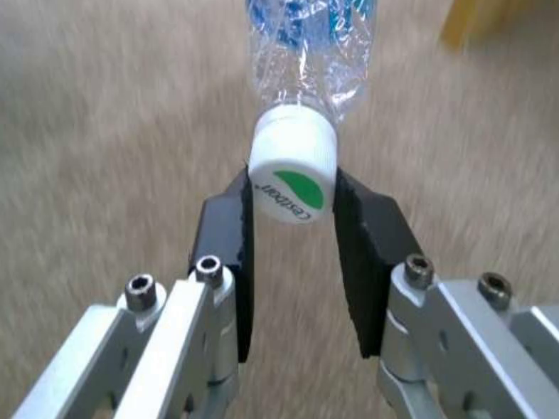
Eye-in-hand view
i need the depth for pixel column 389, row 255 Roughly 8.7 cm from the viewpoint.
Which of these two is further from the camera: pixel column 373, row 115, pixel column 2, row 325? Looks like pixel column 373, row 115.
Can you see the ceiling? No.
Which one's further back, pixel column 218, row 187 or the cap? It would be pixel column 218, row 187.
